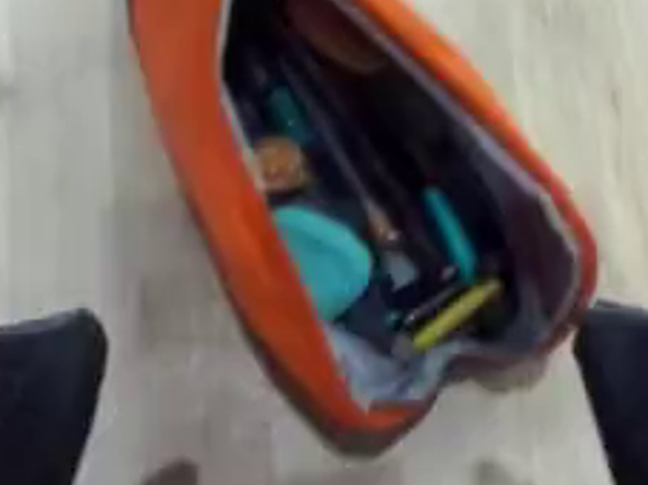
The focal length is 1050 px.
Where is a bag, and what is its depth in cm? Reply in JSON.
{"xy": [395, 232], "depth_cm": 37.1}
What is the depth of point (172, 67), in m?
0.33
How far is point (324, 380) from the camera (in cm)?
30.9
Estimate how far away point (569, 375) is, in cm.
38.6
